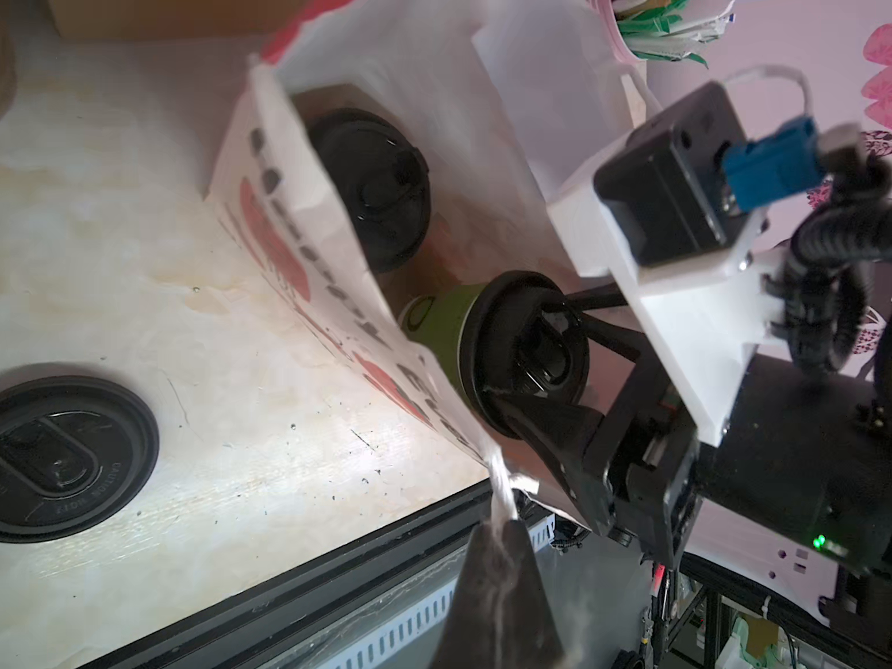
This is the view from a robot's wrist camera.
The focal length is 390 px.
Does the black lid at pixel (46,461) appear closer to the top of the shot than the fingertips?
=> Yes.
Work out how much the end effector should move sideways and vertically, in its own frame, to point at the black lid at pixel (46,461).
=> Move 254 millimeters left and 75 millimeters down.
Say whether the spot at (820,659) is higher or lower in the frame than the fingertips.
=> In the frame, the spot at (820,659) appears lower than the fingertips.
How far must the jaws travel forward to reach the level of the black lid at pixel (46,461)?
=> Roughly 106 millimeters ahead of the tips.
